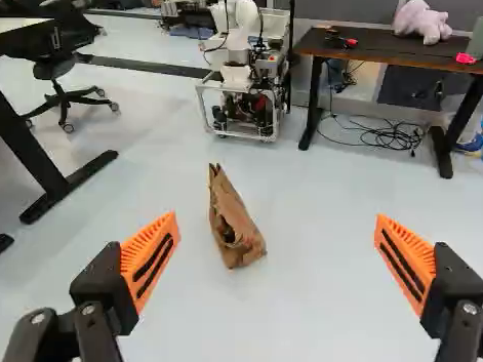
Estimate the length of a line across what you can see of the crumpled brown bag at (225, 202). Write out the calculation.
Actual size ~ 43.6 cm
Endpoints: (210, 163), (248, 263)
Size in pixels = sqrt((248 - 210)**2 + (263 - 163)**2) = 107 px
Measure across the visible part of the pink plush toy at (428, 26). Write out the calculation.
Actual size ~ 30.7 cm
Endpoints: (398, 11), (449, 36)
Size in pixels = sqrt((449 - 398)**2 + (36 - 11)**2) = 57 px
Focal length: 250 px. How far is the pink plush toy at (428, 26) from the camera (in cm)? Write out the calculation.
Distance = focal length * actual size / size in pixels = 250 * 30.7 / 57 = 134.6 cm
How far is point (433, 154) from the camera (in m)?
1.616
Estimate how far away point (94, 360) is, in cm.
8.6
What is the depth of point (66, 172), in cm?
147.2
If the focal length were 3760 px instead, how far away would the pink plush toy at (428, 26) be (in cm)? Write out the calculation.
Distance = focal length * actual size / size in pixels = 3760 * 30.7 / 57 = 2025.1 cm
